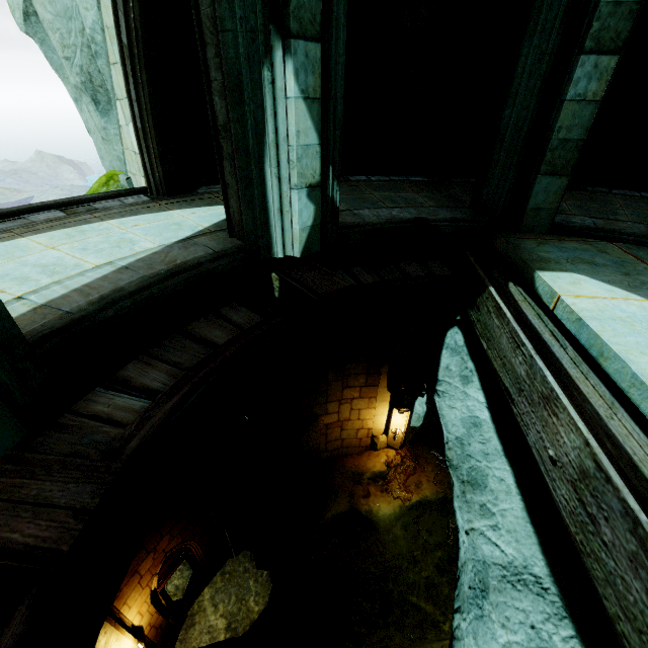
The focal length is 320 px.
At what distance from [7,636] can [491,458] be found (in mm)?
3983

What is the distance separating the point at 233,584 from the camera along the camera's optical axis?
11.6 meters

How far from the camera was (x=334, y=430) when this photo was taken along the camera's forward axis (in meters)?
11.1

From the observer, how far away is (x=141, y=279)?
313 centimetres

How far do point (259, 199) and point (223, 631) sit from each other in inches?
536

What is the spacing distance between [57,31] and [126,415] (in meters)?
7.72

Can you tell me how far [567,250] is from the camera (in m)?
4.05

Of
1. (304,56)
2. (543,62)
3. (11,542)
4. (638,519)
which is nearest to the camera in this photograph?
(11,542)

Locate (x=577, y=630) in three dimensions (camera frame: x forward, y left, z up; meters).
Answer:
(2.33, -1.82, -2.20)

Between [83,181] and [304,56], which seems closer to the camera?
[304,56]

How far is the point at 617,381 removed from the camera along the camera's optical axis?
237 cm

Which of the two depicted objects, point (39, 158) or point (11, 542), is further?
point (39, 158)

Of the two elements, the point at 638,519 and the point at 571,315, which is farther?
the point at 571,315

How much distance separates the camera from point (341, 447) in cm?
1180

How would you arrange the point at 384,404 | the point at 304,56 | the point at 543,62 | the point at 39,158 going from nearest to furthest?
the point at 304,56, the point at 543,62, the point at 384,404, the point at 39,158

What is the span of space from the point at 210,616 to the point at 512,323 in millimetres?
13700

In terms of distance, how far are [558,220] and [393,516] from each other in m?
10.3

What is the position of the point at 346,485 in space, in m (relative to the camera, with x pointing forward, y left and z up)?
(11.66, -0.82, -5.81)

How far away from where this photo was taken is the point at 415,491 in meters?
11.5

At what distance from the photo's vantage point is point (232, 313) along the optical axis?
3.65 m

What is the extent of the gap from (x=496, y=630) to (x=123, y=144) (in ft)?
28.2

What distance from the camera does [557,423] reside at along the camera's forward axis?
230 centimetres

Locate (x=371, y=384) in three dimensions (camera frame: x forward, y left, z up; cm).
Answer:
(1007, -146, -187)
